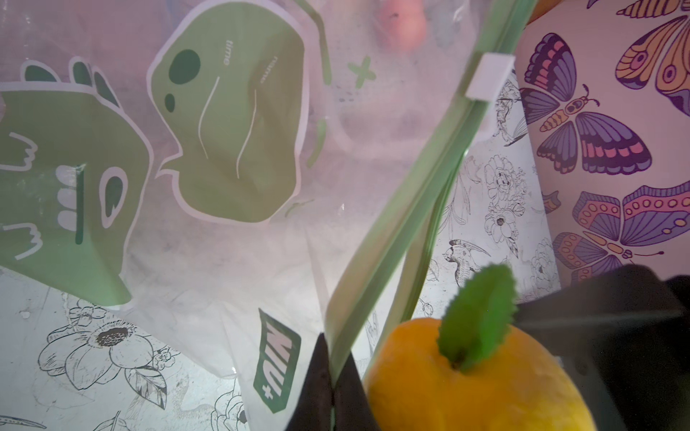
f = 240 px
Comparing point column 107, row 293 with point column 573, row 38, the nearer to the camera is point column 107, row 293.
Comparing point column 563, row 47 with point column 419, row 316, the nearer to the camera is point column 419, row 316.
Comparing point column 387, row 416 with point column 524, row 215, the nearer to the camera is point column 387, row 416.
Point column 46, row 50 has a depth from the camera of 0.229 m.
Taking depth into account, point column 563, row 47 and point column 46, row 50 are 0.825 m apart.
